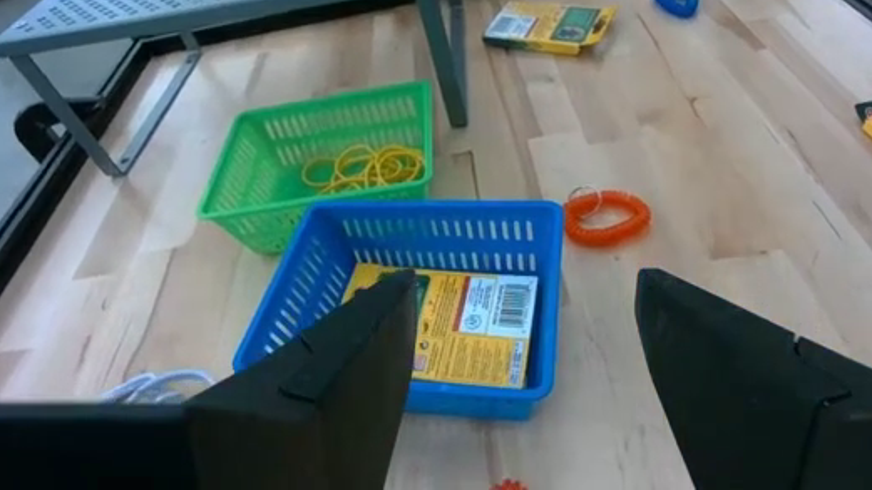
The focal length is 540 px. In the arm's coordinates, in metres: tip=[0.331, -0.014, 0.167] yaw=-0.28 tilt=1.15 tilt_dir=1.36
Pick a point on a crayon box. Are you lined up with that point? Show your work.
Crayon box: pixel (452, 326)
Going straight down, the gripper lands: below the picture
Gap right in the picture ≈ -0.053 m
Gap up in the picture ≈ 0.099 m
Picture right, in the arm's axes = (cos(yaw), sin(yaw)) = (cos(-0.28), sin(-0.28)) = (0.961, -0.276)
Picture up, in the arm's axes = (-sin(yaw), cos(yaw)) = (0.276, 0.961)
Move = gap right × picture right + gap up × picture up = -0.053 × (0.961, -0.276) + 0.099 × (0.276, 0.961) = (-0.024, 0.110) m
New position = tip + move = (0.331, -0.014) + (-0.024, 0.110) = (0.307, 0.096) m
Length of the move = √((-0.024)² + 0.110²) = 0.113 m
Lined up (within 0.02 m)? 0.113 ≥ 0.02, so no
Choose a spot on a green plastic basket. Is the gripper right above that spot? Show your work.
Green plastic basket: pixel (325, 161)
Going straight down, the gripper lands: below the picture
Gap right in the picture ≈ -0.162 m
Gap up in the picture ≈ 0.262 m
Picture right, in the arm's axes = (cos(yaw), sin(yaw)) = (cos(-0.28), sin(-0.28)) = (0.961, -0.276)
Picture up, in the arm's axes = (-sin(yaw), cos(yaw)) = (0.276, 0.961)
Move = gap right × picture right + gap up × picture up = -0.162 × (0.961, -0.276) + 0.262 × (0.276, 0.961) = (-0.083, 0.296) m
New position = tip + move = (0.331, -0.014) + (-0.083, 0.296) = (0.248, 0.282) m
Length of the move = √((-0.083)² + 0.296²) = 0.307 m
Lined up (within 0.02 m)? 0.307 ≥ 0.02, so no
